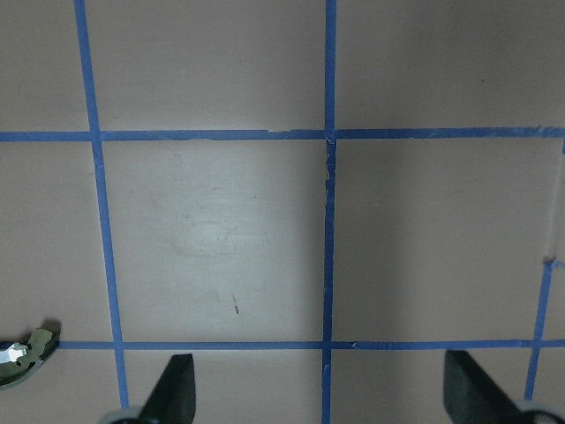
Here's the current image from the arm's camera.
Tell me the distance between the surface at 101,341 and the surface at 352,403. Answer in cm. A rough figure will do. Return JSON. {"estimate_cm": 30}
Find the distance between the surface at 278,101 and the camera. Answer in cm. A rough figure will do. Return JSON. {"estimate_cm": 41}
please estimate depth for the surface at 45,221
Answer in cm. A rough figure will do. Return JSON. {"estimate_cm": 44}
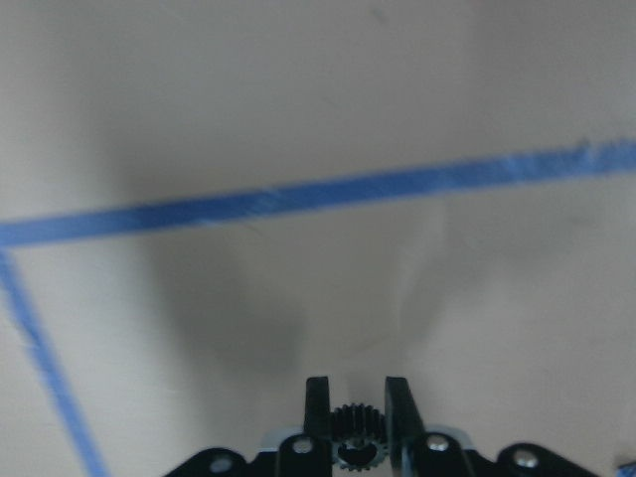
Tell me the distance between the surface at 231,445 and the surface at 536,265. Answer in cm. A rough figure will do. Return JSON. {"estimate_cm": 15}
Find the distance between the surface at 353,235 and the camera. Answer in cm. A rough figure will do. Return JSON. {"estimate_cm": 16}
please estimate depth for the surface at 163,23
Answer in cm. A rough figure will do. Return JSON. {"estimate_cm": 14}
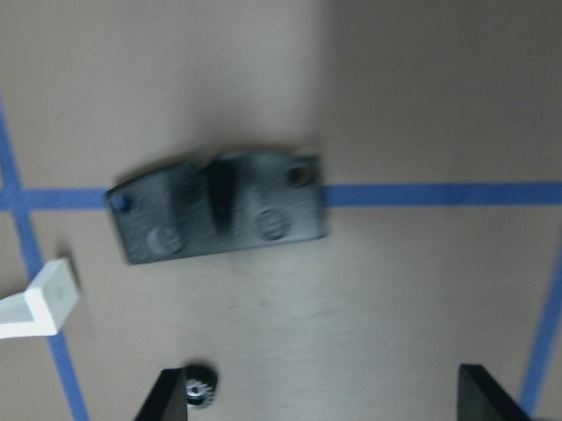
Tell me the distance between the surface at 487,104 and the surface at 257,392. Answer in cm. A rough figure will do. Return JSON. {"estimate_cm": 18}
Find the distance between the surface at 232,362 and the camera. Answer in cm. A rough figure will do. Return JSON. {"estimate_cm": 23}
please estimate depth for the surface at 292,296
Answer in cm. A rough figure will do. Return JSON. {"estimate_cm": 21}
